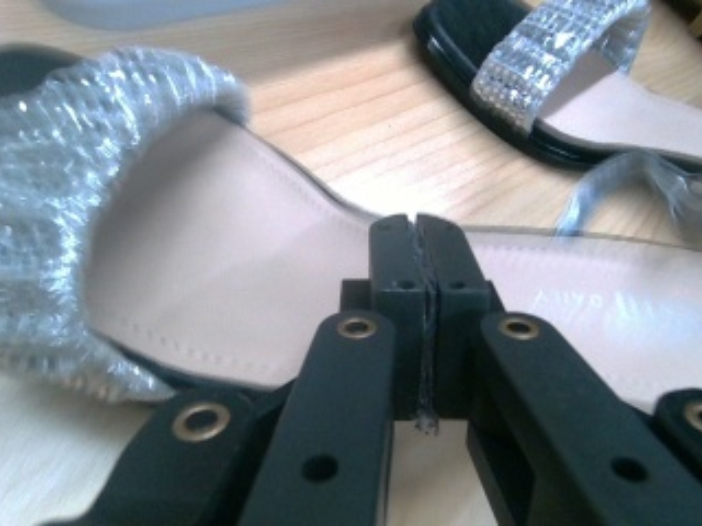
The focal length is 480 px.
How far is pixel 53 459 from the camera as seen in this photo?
111mm

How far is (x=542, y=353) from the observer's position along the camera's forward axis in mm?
69

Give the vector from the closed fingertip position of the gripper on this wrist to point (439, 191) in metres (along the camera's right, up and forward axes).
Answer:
(0.023, 0.023, 0.075)

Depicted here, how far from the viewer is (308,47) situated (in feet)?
0.668

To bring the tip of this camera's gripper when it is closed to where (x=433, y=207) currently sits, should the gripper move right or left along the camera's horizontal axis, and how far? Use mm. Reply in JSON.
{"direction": "right", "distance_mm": 20}

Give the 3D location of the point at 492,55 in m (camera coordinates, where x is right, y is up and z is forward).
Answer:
(0.058, 0.085, 0.192)

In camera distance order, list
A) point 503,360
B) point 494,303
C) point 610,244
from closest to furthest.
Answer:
1. point 503,360
2. point 494,303
3. point 610,244

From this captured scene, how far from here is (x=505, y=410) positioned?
0.215ft

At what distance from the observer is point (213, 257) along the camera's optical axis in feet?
0.391

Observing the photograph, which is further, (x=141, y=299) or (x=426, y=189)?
(x=426, y=189)

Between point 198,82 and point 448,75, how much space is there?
0.433 feet

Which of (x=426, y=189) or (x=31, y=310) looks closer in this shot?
(x=31, y=310)

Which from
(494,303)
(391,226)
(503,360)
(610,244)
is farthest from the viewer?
(610,244)

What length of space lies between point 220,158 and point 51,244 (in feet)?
0.194

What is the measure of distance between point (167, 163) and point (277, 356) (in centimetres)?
5.5

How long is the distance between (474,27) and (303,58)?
7.9cm

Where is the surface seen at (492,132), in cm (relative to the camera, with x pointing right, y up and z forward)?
(6.3, 5.8, 20.8)

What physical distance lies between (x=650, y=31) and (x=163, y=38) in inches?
12.18

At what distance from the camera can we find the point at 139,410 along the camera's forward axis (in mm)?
108

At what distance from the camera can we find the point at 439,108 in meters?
0.207

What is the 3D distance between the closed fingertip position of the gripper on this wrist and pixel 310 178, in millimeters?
60

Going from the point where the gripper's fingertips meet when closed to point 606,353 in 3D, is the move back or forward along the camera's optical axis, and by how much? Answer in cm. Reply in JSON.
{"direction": "forward", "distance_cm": 2.2}

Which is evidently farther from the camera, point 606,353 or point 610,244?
point 610,244

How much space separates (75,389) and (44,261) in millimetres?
52

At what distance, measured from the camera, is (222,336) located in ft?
0.353

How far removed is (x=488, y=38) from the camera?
0.685 feet

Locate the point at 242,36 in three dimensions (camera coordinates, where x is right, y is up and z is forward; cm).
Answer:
(-4.4, 9.2, 19.6)
